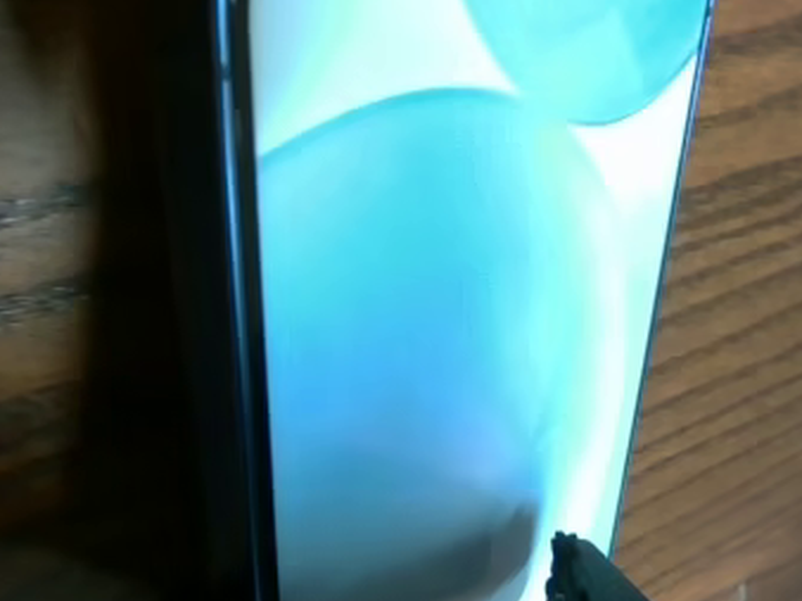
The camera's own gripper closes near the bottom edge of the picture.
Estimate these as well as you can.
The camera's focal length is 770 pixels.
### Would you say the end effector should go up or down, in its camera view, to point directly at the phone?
up

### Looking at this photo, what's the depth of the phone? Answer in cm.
about 7 cm

